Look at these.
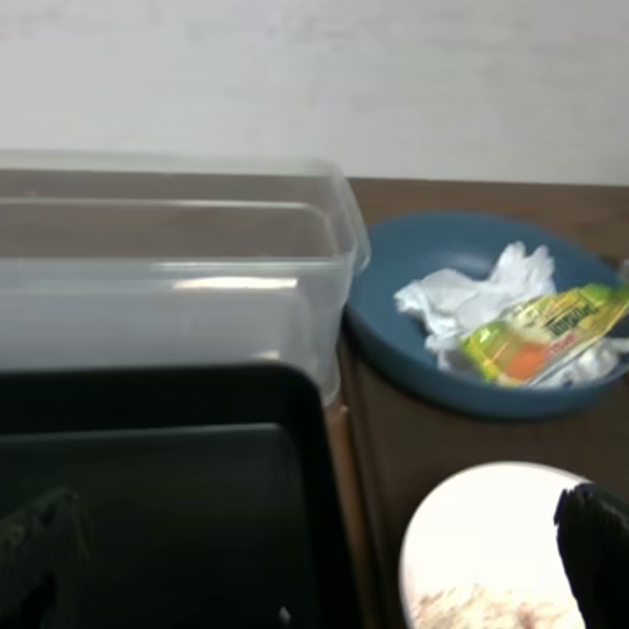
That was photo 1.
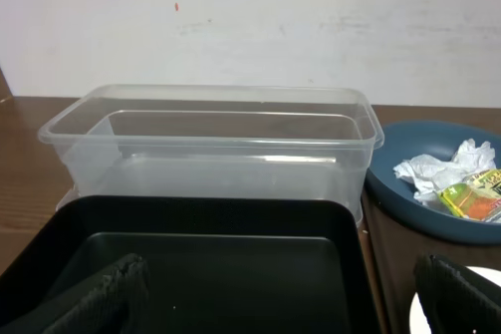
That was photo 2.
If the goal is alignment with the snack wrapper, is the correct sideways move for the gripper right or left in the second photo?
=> right
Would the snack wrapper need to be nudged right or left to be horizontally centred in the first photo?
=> left
